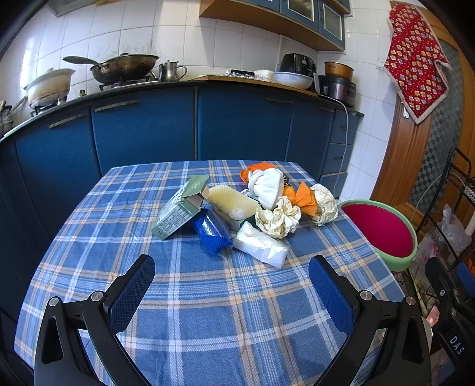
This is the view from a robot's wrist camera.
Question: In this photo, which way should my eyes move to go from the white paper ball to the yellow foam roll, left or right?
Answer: left

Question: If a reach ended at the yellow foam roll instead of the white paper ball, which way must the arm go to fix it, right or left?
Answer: right

